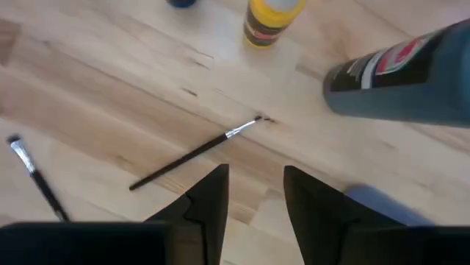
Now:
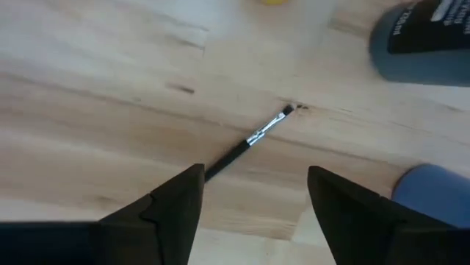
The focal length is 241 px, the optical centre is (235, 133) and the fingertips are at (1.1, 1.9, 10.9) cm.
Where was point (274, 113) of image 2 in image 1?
[248, 119]
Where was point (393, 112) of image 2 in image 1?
[338, 137]
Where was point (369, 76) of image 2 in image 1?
[320, 107]
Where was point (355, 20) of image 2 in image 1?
[315, 68]
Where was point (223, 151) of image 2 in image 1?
[207, 139]
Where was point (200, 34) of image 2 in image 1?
[208, 59]
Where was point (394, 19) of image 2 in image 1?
[335, 70]
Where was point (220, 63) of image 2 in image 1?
[218, 80]
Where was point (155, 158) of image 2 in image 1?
[160, 136]
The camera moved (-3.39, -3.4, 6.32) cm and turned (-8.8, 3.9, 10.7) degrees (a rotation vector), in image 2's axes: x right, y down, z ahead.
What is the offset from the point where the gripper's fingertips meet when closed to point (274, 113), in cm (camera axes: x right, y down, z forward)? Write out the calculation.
Match in image 1: (248, 119)
Lens distortion: small
With the camera's turn undone = (248, 119) rotated by (8.8, -3.9, -10.7) degrees = (225, 81)
Parallax in x = 225 − 274 = -49 px
Pixels from centre = 225 − 235 = -10 px
Depth = (focal length × move right − pixels from centre × move ahead) ÷ parallax = (241 × (-3.39) − (-10) × 6.32) ÷ (-49) = (-816.99 − (-63.2)) ÷ (-49) = -753.79 ÷ (-49) = 15.4 cm
Right of the camera = (x − centre x) × depth ÷ focal length = (274 − 235) × 15.4 ÷ 241 = 2.5 cm
Down from the camera = (y − centre y) × depth ÷ focal length = (113 − 133) × 15.4 ÷ 241 = -1.3 cm
Offset = (right, down, depth) − fingertips = (2.5, -1.3, 15.4) − (1.1, 1.9, 10.9) = (1.4, -3.2, 4.5) cm
Between the fingers? no
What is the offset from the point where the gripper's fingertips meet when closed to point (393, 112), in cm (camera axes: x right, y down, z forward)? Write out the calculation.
Match in image 1: (338, 137)
Lens distortion: small
With the camera's turn undone = (338, 137) rotated by (8.8, -3.9, -10.7) degrees = (316, 83)
Parallax in x = 316 − 393 = -77 px
Pixels from centre = 316 − 235 = 81 px
Depth = (focal length × move right − pixels from centre × move ahead) ÷ parallax = (241 × (-3.39) − 81 × 6.32) ÷ (-77) = (-816.99 − 511.92) ÷ (-77) = -1328.91 ÷ (-77) = 17.3 cm
Right of the camera ≈ 11.5 cm
Down from the camera ≈ -1.5 cm
Offset = (right, down, depth) − fingertips = (11.5, -1.5, 17.3) − (1.1, 1.9, 10.9) = (10.4, -3.4, 6.4) cm
Between the fingers? no
